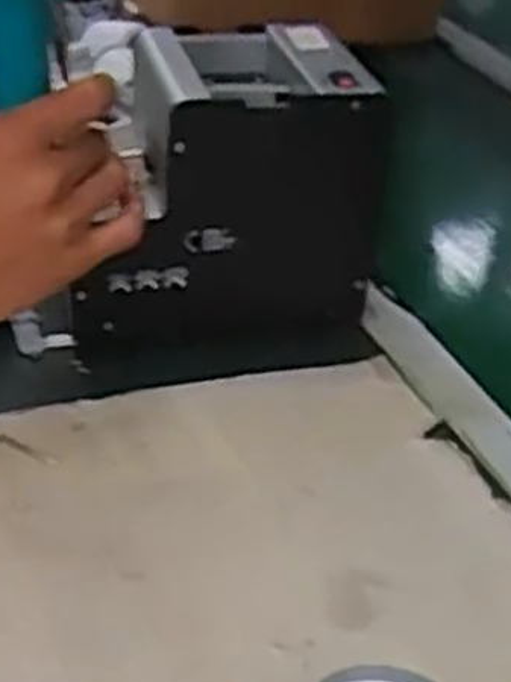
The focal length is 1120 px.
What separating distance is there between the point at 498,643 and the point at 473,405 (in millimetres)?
202

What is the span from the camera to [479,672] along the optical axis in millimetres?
466

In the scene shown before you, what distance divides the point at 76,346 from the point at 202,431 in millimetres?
101

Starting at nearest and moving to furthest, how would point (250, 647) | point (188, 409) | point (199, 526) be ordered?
1. point (250, 647)
2. point (199, 526)
3. point (188, 409)

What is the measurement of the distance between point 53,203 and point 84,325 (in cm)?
12.2

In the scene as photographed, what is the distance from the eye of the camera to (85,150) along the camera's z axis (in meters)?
0.578

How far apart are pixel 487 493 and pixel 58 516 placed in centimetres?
21.3

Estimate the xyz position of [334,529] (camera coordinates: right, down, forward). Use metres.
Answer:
(0.038, 0.091, 0.536)

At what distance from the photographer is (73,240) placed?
1.865 feet

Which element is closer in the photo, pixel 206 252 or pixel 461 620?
pixel 461 620

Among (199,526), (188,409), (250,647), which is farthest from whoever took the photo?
(188,409)

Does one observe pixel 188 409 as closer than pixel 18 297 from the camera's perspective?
No

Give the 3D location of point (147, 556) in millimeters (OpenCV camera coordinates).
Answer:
(-50, 101, 516)

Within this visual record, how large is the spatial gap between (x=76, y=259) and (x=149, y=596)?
0.594ft

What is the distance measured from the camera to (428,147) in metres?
1.377

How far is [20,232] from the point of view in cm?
54.2

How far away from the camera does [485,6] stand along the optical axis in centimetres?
165.7

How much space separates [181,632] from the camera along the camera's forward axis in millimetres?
473

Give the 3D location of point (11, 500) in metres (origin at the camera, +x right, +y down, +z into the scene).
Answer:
(-0.120, 0.078, 0.540)

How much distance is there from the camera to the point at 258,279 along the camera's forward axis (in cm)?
67.1

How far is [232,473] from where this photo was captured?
22.64 inches

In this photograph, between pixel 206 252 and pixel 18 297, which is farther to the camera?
pixel 206 252

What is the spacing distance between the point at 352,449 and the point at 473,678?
6.14 inches
